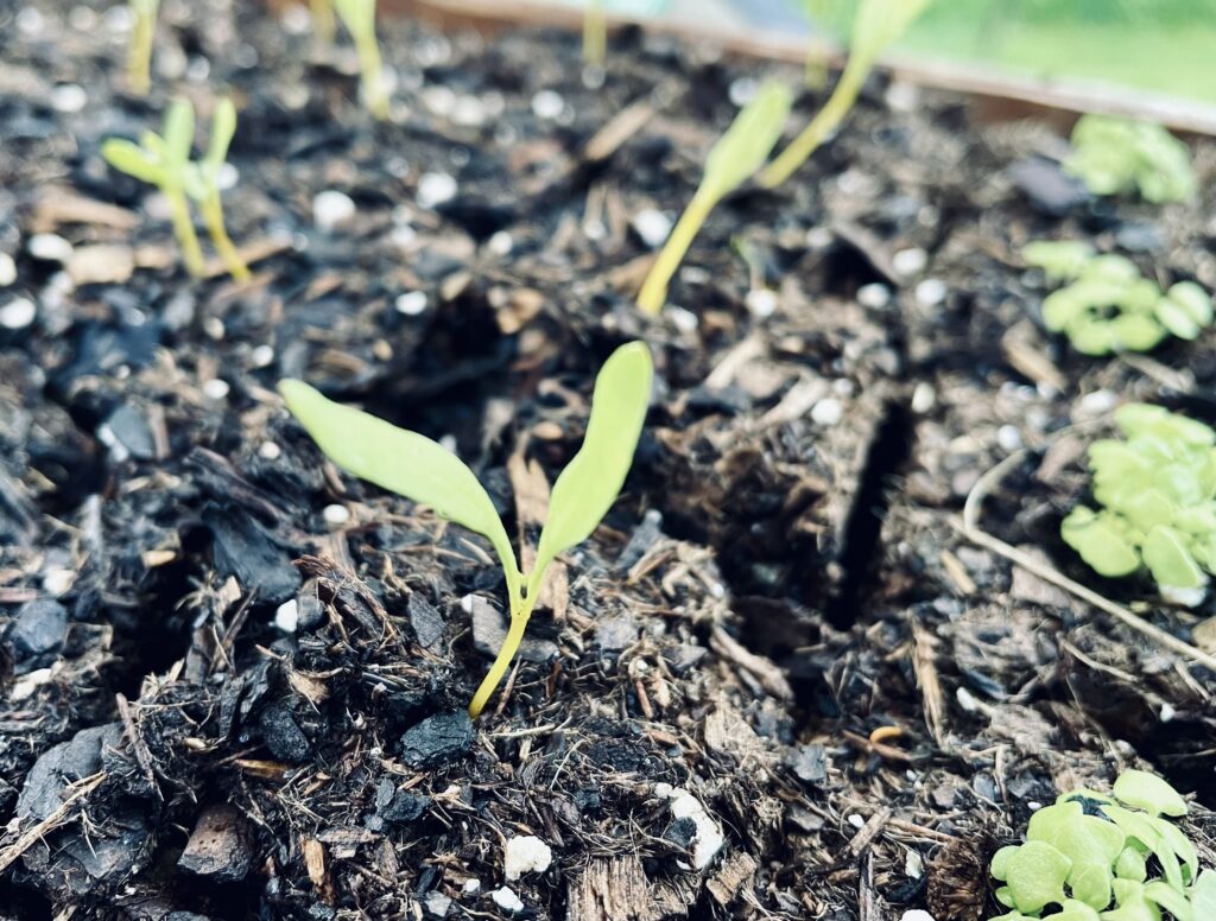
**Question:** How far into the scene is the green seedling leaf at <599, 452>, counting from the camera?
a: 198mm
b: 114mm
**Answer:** b

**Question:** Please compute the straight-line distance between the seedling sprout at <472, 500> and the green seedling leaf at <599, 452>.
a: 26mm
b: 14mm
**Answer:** b

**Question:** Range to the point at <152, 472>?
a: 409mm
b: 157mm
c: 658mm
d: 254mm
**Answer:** b

